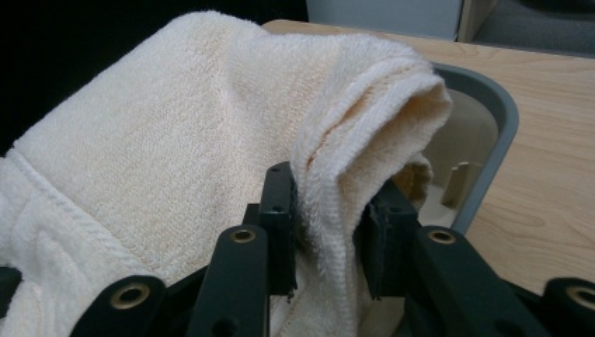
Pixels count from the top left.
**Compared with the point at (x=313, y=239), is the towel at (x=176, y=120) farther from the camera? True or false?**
True

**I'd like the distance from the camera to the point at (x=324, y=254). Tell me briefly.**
The point at (x=324, y=254) sits 8.3 cm from the camera.

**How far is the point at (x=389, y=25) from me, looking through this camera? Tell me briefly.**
The scene depth at the point at (x=389, y=25) is 129.7 cm.

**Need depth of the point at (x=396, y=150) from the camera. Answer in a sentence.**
In camera coordinates, the point at (x=396, y=150) has a depth of 8.8 cm.

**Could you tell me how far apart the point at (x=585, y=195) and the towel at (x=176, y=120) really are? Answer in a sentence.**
The estimated distance from the towel at (x=176, y=120) to the point at (x=585, y=195) is 24.3 cm.

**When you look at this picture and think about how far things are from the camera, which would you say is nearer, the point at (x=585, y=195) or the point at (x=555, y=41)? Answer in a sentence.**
Looking at the point at (x=585, y=195) and the point at (x=555, y=41), what sits nearer the lens is the point at (x=585, y=195).

